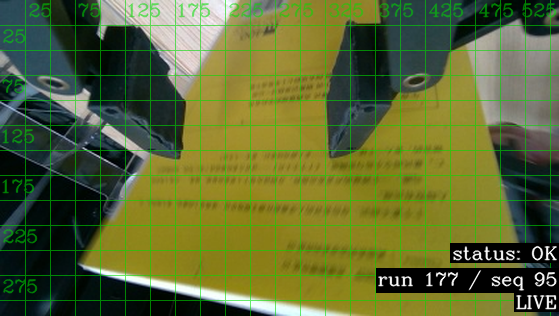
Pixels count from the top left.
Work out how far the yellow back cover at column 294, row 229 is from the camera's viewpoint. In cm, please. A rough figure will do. Depth: 10cm.
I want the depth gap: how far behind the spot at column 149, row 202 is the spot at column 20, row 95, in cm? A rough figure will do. 144cm farther.
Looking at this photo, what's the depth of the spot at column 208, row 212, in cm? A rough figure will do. Maybe 12cm.
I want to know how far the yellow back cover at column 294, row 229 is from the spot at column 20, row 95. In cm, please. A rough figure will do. That's roughly 210cm.
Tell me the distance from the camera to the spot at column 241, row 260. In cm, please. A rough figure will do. Approximately 10cm.
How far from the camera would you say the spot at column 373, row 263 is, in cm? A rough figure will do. Looks like 9cm.
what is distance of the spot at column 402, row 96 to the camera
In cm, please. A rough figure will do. That's 12cm.
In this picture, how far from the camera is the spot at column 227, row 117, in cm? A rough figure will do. Somewhere near 15cm.
